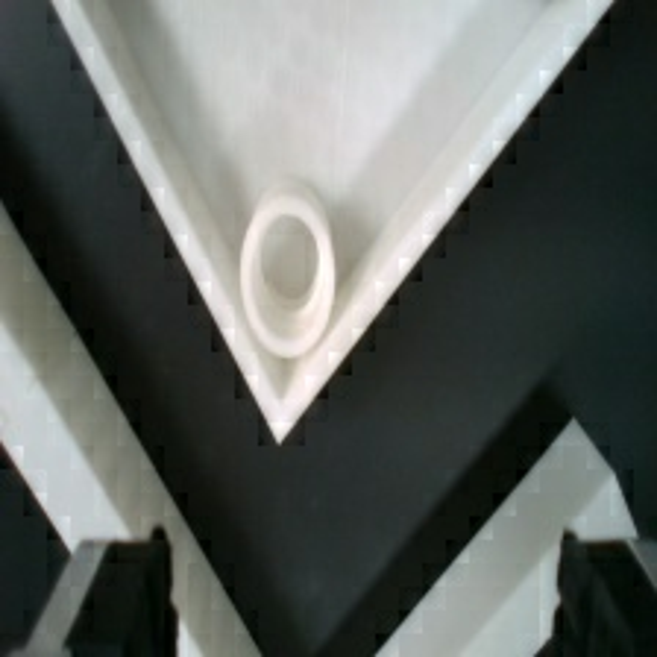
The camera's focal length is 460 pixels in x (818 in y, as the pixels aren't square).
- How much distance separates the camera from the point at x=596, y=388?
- ~20.1 centimeters
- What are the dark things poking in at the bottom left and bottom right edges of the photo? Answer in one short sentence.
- They are the fingers of the gripper.
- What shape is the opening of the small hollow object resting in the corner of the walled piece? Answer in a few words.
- Round, like a ring
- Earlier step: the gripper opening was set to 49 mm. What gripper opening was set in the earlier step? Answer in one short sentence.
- The gripper opening was set to 49 mm.
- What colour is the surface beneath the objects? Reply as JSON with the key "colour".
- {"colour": "black"}
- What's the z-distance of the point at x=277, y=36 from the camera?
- ~17.2 centimeters
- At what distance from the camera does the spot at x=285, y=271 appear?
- ~18.8 centimeters
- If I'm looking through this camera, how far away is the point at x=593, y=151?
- ~18.4 centimeters
